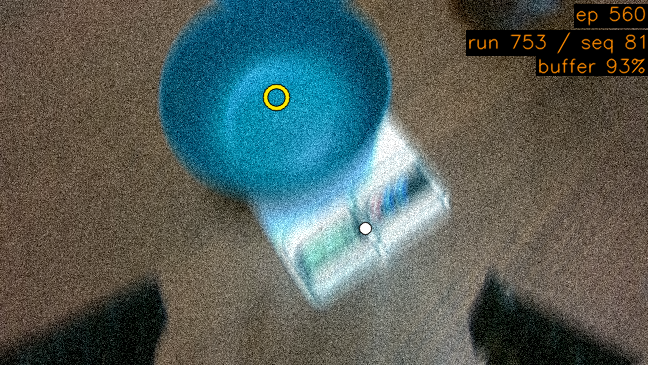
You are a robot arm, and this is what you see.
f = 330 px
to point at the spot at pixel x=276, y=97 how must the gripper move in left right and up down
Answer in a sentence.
Lining up the fingers on the spot at pixel x=276, y=97 means moving them 4.6cm to the left and 1.0cm up.
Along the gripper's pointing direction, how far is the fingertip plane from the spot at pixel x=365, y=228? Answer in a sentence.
Projected onto the approach axis, the distance from the fingertips to the spot at pixel x=365, y=228 comes to 17.2cm.
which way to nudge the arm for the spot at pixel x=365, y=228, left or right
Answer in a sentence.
Compared with the jaws, the spot at pixel x=365, y=228 is off to the right.
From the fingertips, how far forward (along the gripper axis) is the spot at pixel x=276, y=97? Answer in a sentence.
Projected onto the approach axis, the distance from the fingertips to the spot at pixel x=276, y=97 comes to 23.9cm.
